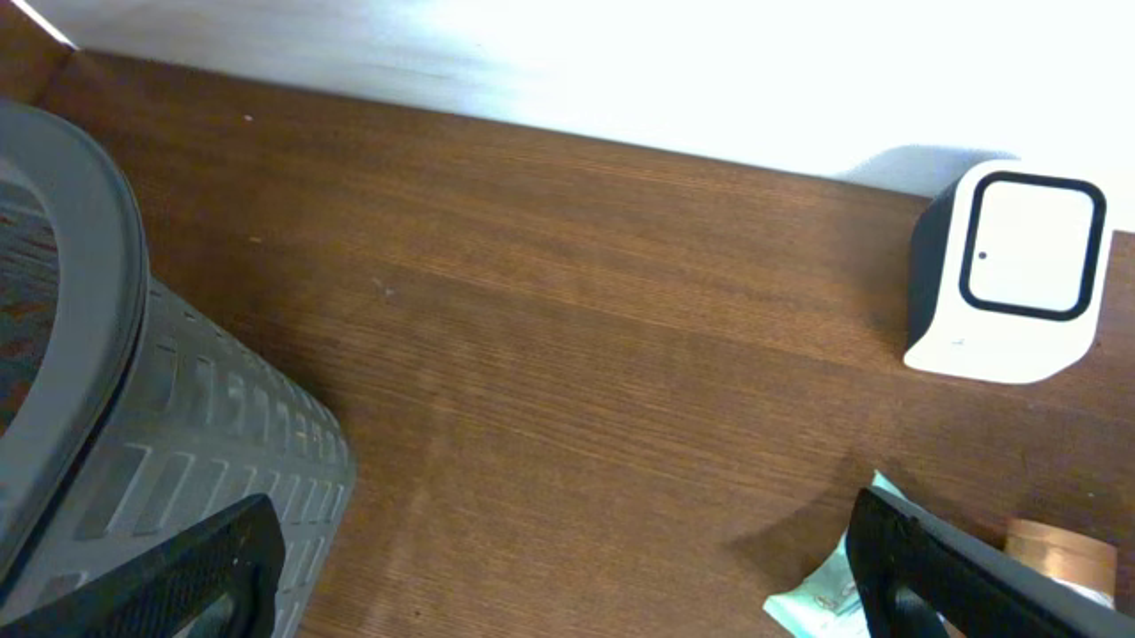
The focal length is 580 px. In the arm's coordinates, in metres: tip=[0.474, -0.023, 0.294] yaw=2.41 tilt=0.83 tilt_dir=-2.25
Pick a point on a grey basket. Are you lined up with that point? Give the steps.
Grey basket: pixel (164, 427)
Spot straight below the gripper: (592, 539)
Error right in the picture ≈ -0.138 m
Error up in the picture ≈ 0.031 m
Picture right, in the arm's axes = (cos(yaw), sin(yaw)) = (cos(2.41), sin(2.41)) = (-0.744, 0.668)
Picture up, in the arm's axes = (-sin(yaw), cos(yaw)) = (-0.668, -0.744)
Move = error right × picture right + error up × picture up = -0.138 × (-0.744, 0.668) + 0.031 × (-0.668, -0.744) = (0.082, -0.115) m
Goal = tip + move = (0.474, -0.023) + (0.082, -0.115) = (0.556, -0.138) m
Length of the move = √(0.082² + (-0.115)²) = 0.141 m
Lined up (within 0.02 m)? 0.141 ≥ 0.02, so no
